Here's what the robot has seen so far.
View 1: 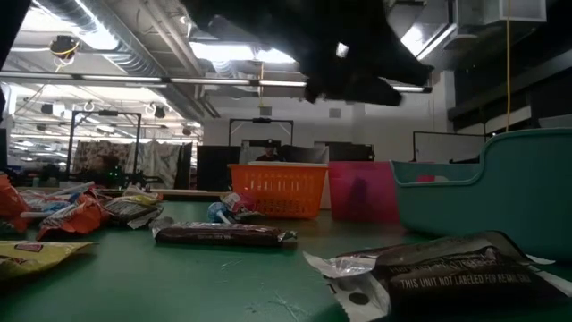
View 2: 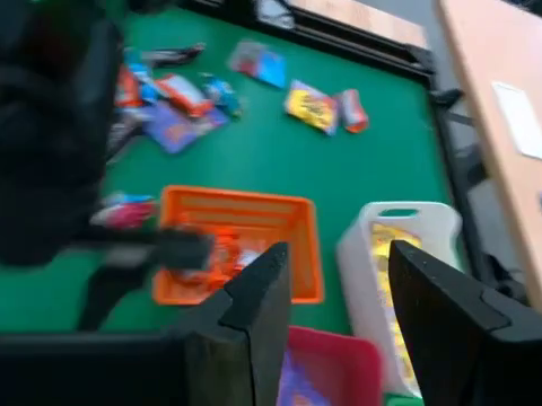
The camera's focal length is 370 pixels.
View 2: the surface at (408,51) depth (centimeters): 66.7
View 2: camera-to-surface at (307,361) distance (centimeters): 37.2
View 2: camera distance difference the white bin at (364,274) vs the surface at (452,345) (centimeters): 30.8
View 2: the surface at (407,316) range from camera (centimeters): 8.8
